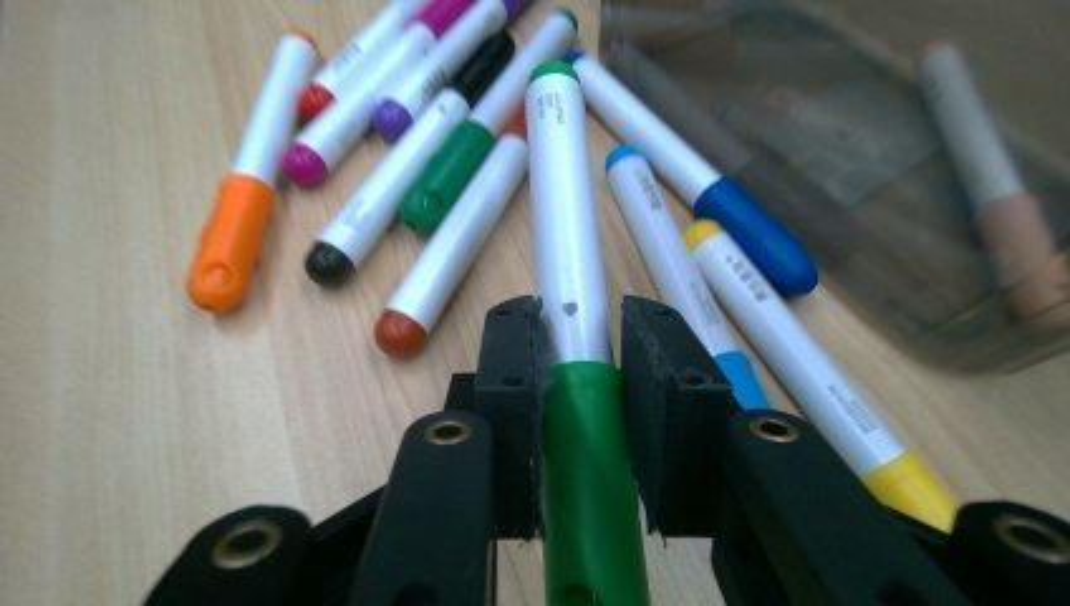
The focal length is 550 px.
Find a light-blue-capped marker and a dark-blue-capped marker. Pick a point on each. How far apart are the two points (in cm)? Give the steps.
Light-blue-capped marker: at (670, 261), depth ≈ 17.1 cm
Dark-blue-capped marker: at (715, 195), depth ≈ 18.6 cm
Difference in the image plane ≈ 3.0 cm
Depth difference = 18.6 - 17.1 = 1.5 cm
Distance = sqrt(difference in the image plane^2 + depth difference^2) = sqrt(3.0^2 + 1.5^2) = 3.4 cm
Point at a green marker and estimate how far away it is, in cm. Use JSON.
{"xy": [450, 167], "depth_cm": 18.8}
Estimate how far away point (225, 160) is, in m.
0.207
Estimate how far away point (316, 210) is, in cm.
19.6
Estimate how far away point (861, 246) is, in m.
0.173
